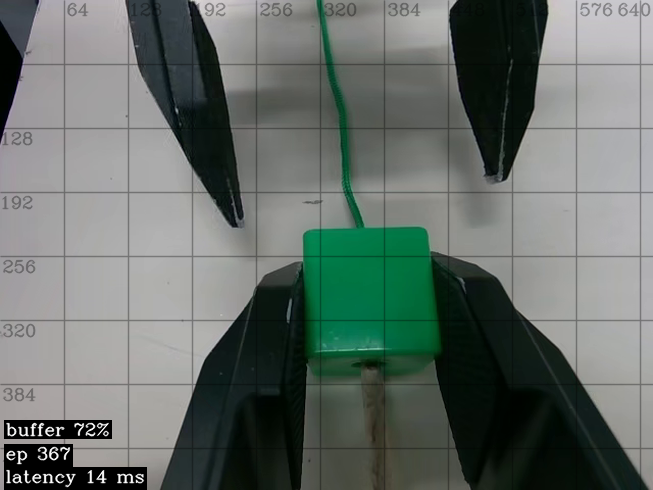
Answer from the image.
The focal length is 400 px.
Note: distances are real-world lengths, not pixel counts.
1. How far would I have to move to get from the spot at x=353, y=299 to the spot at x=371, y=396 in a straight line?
1.0 inches.
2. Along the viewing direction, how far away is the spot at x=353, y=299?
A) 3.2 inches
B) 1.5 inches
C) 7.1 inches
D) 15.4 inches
A
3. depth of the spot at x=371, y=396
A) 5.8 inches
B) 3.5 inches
B
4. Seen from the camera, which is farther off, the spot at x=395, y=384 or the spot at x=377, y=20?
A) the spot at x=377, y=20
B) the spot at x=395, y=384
A
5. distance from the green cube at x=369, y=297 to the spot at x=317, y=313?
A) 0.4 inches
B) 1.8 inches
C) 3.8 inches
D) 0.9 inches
A
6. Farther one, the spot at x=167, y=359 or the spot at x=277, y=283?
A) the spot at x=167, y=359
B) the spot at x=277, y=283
A
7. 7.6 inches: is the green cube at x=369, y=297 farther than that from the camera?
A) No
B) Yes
A
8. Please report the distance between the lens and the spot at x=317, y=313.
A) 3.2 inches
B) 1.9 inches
A
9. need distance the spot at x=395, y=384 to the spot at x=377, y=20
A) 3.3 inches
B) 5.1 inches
B
